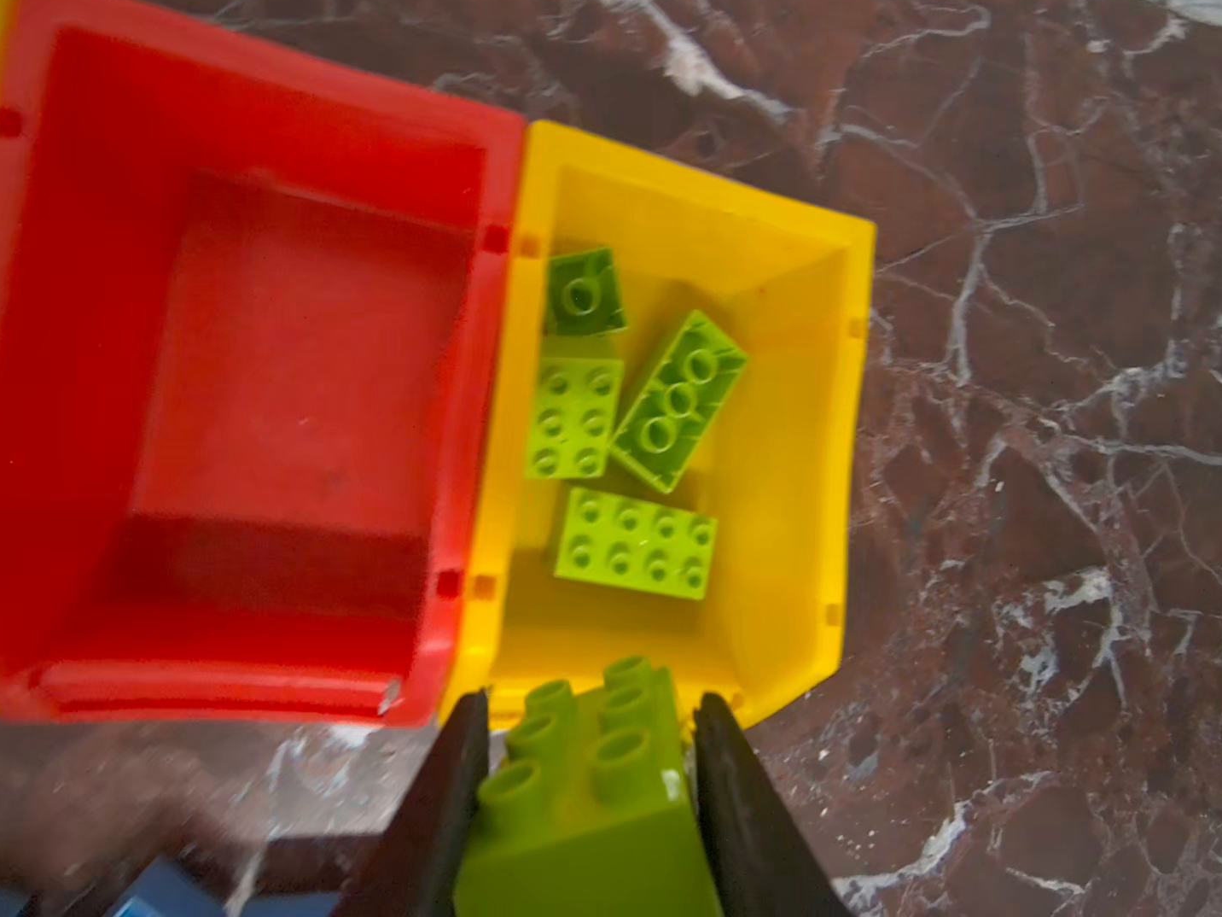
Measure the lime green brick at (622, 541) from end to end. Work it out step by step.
Real size ≈ 6.4 cm
Endpoints: (561, 531), (712, 557)
Apparent size = √((712 − 561)² + (557 − 531)²) = 153 px
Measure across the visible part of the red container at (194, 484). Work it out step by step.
Real size ≈ 18.2 cm
Endpoints: (151, 717), (293, 52)
Apparent size = √((293 − 151)² + (717 − 52)²) = 680 px
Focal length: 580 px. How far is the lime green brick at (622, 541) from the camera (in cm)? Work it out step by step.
Depth = focal length × real size / apparent size = 580 × 6.4 / 153 = 24.3 cm
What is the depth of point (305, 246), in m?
0.22
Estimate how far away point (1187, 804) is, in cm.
33.6
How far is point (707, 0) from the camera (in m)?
0.27
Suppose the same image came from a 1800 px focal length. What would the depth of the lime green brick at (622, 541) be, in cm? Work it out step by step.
Depth = focal length × real size / apparent size = 1800 × 6.4 / 153 = 75.3 cm
